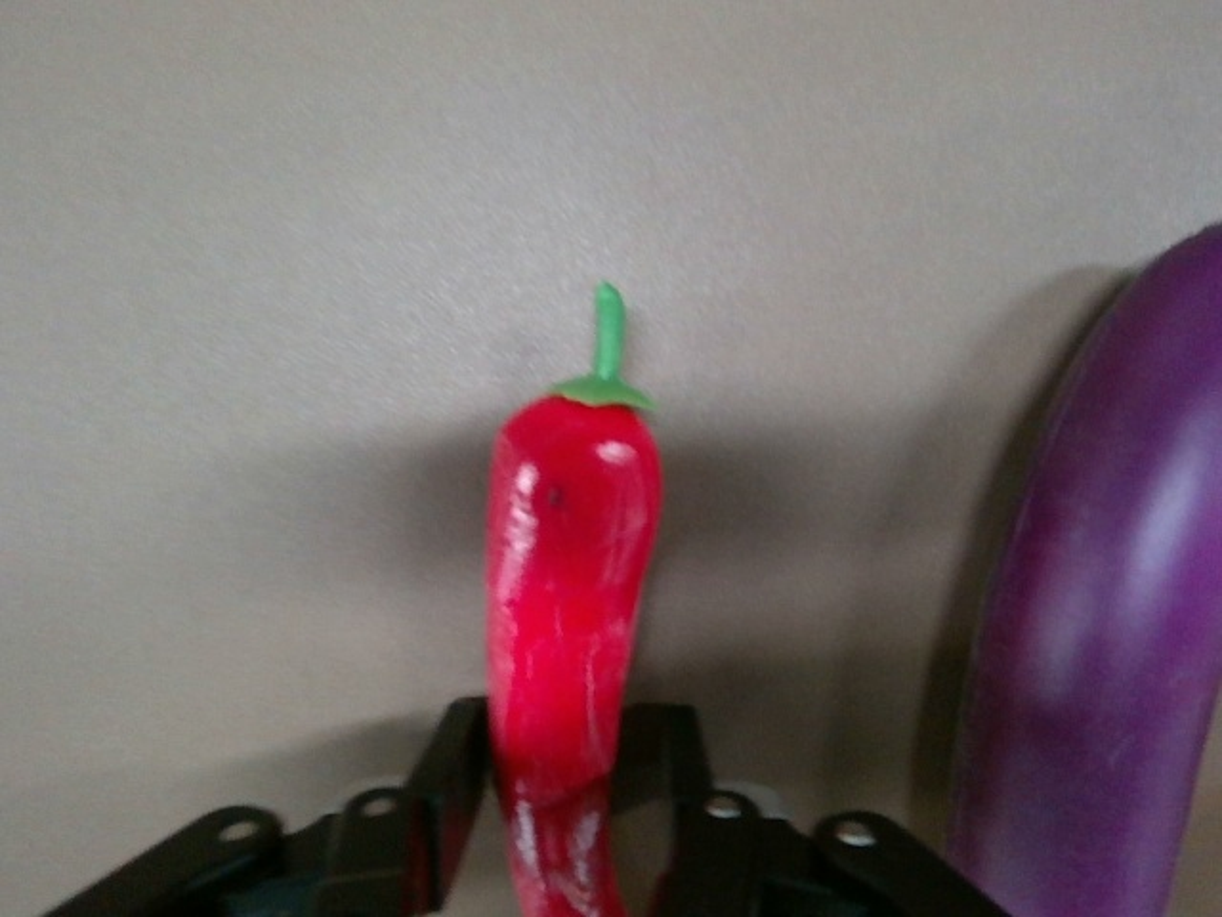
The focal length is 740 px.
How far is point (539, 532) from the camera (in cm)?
12.2
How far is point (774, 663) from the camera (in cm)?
15.4
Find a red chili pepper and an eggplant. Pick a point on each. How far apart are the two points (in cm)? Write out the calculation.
Red chili pepper: pixel (575, 505), depth ≈ 12.1 cm
Eggplant: pixel (1096, 654), depth ≈ 12.2 cm
Gap in the image plane ≈ 9.0 cm
Depth gap = 12.2 - 12.1 = 0.1 cm
Total distance = sqrt(gap in the image plane^2 + depth gap^2) = sqrt(9.0^2 + 0.1^2) = 9.0 cm
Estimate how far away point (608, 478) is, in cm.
12.2
